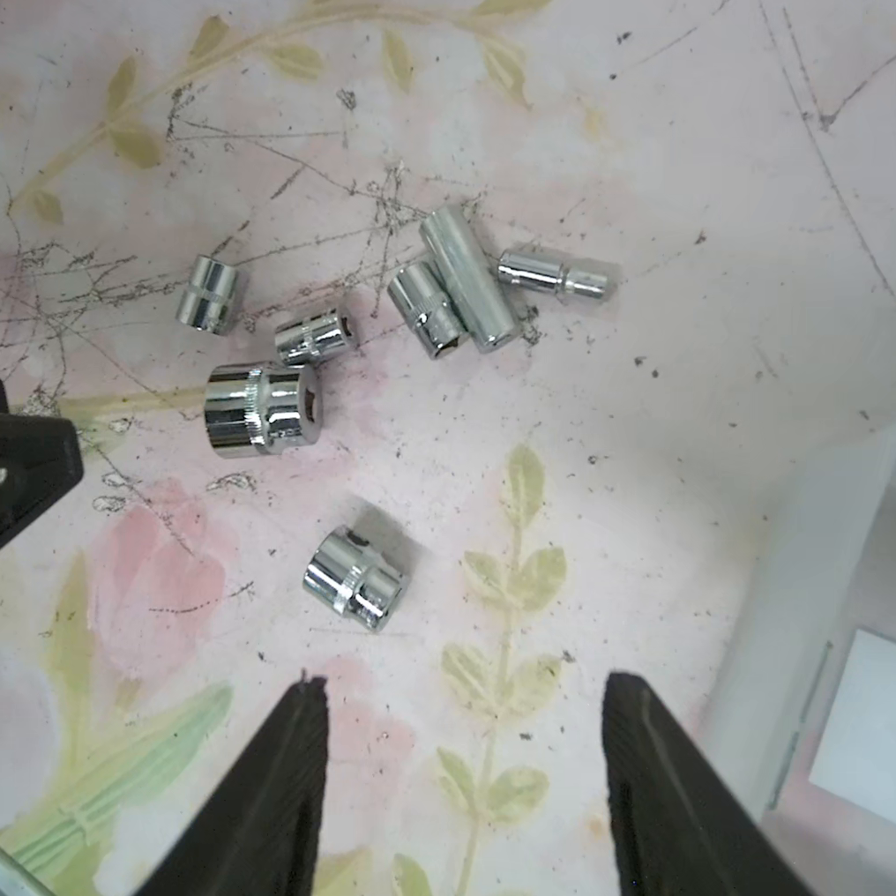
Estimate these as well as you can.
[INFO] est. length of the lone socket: 3.1 cm
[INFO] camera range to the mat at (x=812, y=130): 19.4 cm
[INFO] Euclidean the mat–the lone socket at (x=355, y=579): 20.3 cm
